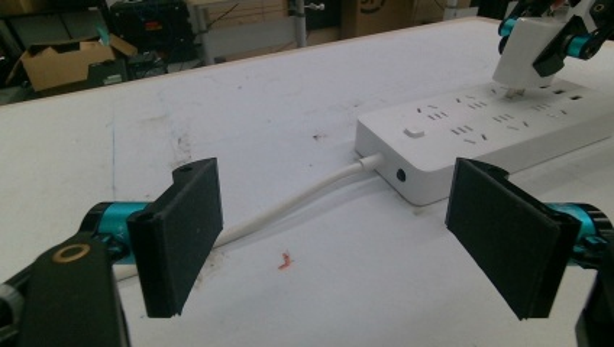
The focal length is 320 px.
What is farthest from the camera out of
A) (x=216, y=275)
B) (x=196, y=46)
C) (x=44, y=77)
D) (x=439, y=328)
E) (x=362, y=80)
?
(x=196, y=46)

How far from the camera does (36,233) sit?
20.9cm

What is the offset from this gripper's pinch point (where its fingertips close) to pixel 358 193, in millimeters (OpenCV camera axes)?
(27, 7, 113)

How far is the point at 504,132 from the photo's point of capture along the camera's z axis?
0.23 meters

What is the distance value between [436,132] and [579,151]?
0.427 ft

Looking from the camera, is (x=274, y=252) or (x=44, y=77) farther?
(x=44, y=77)

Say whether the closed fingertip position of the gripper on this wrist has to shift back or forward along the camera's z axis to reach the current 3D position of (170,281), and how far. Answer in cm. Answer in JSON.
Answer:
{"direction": "back", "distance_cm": 4.3}

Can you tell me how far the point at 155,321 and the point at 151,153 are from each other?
16.5 cm

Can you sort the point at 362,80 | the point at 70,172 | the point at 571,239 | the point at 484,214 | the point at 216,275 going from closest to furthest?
1. the point at 571,239
2. the point at 484,214
3. the point at 216,275
4. the point at 70,172
5. the point at 362,80

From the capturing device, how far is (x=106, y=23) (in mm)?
2379

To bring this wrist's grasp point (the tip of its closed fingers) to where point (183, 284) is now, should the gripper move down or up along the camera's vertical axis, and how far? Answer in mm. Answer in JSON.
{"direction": "down", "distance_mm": 19}

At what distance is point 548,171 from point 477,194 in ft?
0.64

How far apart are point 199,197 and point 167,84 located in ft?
1.24

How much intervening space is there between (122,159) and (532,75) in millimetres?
348

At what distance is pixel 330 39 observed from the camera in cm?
273.8

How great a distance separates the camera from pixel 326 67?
17.04 inches

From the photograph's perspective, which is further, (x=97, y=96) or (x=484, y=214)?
(x=97, y=96)

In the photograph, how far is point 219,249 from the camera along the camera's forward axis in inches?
7.51

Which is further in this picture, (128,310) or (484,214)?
(128,310)

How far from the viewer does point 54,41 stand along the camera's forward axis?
237.2 cm

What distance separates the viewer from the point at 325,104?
0.34 meters

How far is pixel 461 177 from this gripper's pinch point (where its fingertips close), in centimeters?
4.2

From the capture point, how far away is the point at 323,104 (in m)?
0.34

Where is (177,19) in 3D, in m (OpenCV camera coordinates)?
(-0.975, -1.160, 2.346)

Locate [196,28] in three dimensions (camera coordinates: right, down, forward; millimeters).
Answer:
(-866, -1137, 2439)

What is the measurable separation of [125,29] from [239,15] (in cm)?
92.5

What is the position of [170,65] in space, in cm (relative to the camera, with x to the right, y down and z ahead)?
(-106.1, -83.7, 242.2)
